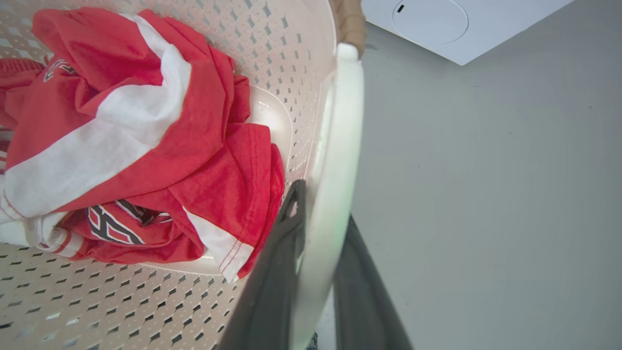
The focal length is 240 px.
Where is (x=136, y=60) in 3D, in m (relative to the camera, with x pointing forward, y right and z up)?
(0.178, -0.130, 0.086)

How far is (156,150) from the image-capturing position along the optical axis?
0.568 feet

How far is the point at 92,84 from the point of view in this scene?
0.17 m

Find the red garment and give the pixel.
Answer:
[121,111]

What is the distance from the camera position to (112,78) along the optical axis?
0.18 m

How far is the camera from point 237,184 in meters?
0.21

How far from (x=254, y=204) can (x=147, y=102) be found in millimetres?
110

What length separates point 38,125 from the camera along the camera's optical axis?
0.17m

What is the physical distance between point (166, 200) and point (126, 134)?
0.06 m

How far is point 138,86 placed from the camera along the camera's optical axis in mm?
171

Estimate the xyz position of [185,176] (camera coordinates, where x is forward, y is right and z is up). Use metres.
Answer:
(0.189, -0.097, -0.003)

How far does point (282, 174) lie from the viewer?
0.23m

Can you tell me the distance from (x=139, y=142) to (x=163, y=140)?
16 mm

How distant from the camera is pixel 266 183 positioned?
0.721ft

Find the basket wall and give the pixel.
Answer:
(97,301)
